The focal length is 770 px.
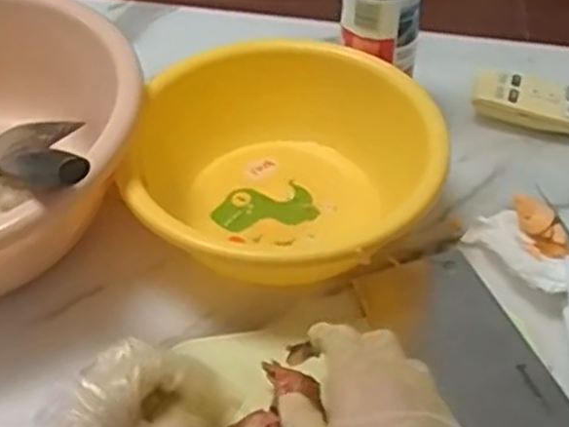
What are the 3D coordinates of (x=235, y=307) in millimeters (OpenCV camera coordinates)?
(-33, 63, 516)

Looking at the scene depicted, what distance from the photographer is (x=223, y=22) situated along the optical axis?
750 millimetres

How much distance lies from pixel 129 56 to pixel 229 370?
0.760ft

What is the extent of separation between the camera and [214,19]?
0.753 meters

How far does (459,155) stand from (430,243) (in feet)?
0.315

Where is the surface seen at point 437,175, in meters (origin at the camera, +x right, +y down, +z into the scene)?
(0.099, -0.024, 0.500)

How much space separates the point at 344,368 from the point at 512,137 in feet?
1.084

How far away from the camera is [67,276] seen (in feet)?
1.745

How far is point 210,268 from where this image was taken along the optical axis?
1.622ft

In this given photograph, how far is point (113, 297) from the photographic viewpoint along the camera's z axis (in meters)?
0.532

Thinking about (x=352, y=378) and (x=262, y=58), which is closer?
(x=352, y=378)

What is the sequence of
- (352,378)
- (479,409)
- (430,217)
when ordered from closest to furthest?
(352,378)
(479,409)
(430,217)

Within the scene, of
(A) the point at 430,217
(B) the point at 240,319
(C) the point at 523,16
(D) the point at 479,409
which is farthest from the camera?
(C) the point at 523,16

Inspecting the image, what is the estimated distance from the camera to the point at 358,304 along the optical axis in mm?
525

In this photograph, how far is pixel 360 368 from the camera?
1.222ft

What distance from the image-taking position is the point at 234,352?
48.2 centimetres

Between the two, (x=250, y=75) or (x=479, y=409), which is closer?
(x=479, y=409)

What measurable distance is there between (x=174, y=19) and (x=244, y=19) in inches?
2.81

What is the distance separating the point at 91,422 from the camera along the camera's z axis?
1.223ft

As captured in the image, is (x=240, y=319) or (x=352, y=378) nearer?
(x=352, y=378)

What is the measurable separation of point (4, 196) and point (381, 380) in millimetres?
264

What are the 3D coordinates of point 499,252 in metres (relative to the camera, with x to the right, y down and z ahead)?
(0.148, 0.027, 0.531)

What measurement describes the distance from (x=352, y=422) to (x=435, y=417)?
0.130 feet
